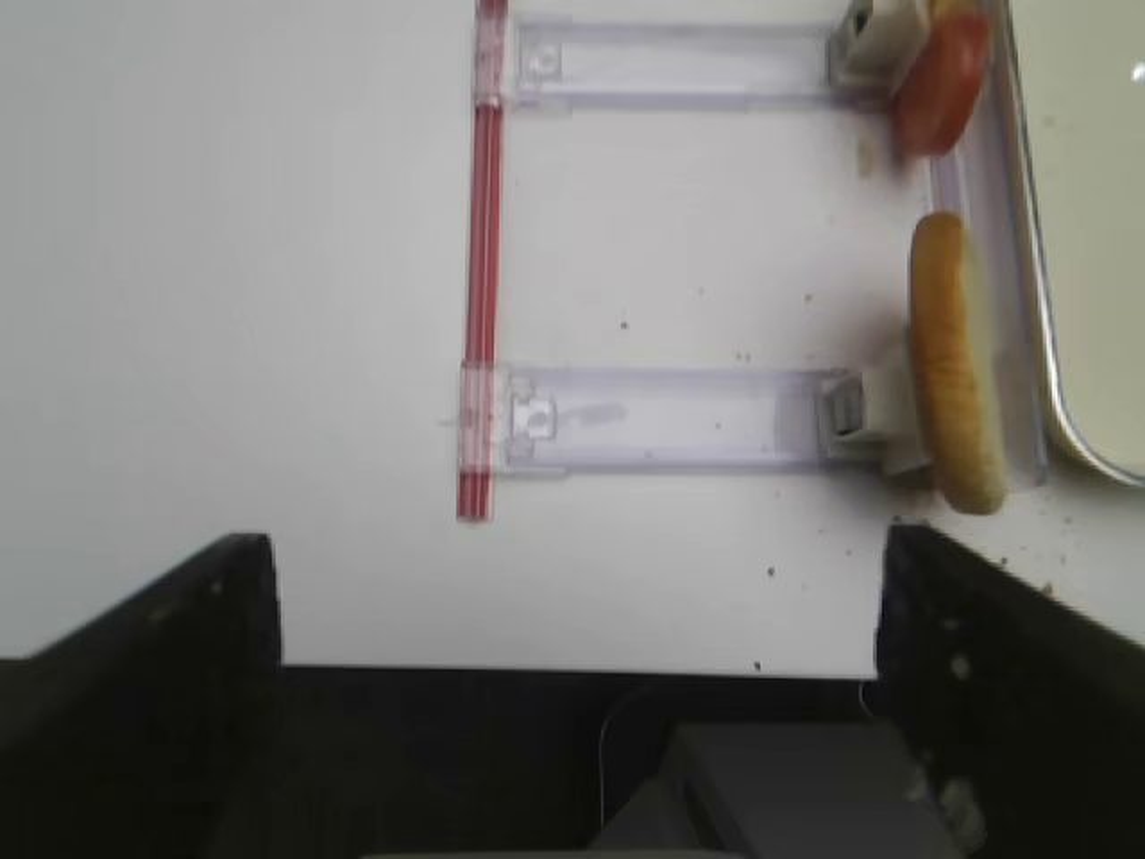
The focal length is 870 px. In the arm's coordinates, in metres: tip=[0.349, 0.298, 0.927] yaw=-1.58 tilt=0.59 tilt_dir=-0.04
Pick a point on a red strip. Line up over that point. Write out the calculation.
Red strip: pixel (474, 484)
Where the gripper would land: (562, 586)
Offset right in the picture ≈ -0.029 m
Offset up in the picture ≈ 0.034 m
Picture right, in the arm's axes = (cos(yaw), sin(yaw)) = (cos(-1.58), sin(-1.58)) = (-0.009, -1.000)
Picture up, in the arm's axes = (-sin(yaw), cos(yaw)) = (1.000, -0.009)
Move = offset right * picture right + offset up * picture up = -0.029 * (-0.009, -1.000) + 0.034 * (1.000, -0.009) = (0.034, 0.029) m
Target = tip + move = (0.349, 0.298) + (0.034, 0.029) = (0.383, 0.327) m
Length of the move = sqrt(0.034^2 + 0.029^2) = 0.045 m
Lined up before the move (within 0.02 m)? 0.045 >= 0.02, so no
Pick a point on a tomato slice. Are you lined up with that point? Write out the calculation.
Tomato slice: pixel (936, 99)
Where the gripper would land: (562, 586)
Offset right in the picture ≈ 0.119 m
Offset up in the picture ≈ 0.149 m
Picture right, in the arm's axes = (cos(yaw), sin(yaw)) = (cos(-1.58), sin(-1.58)) = (-0.009, -1.000)
Picture up, in the arm's axes = (-sin(yaw), cos(yaw)) = (1.000, -0.009)
Move = offset right * picture right + offset up * picture up = 0.119 * (-0.009, -1.000) + 0.149 * (1.000, -0.009) = (0.148, -0.120) m
Target = tip + move = (0.349, 0.298) + (0.148, -0.120) = (0.497, 0.178) m
Length of the move = sqrt(0.148^2 + (-0.120)^2) = 0.191 m
Lined up (within 0.02 m)? 0.191 >= 0.02, so no
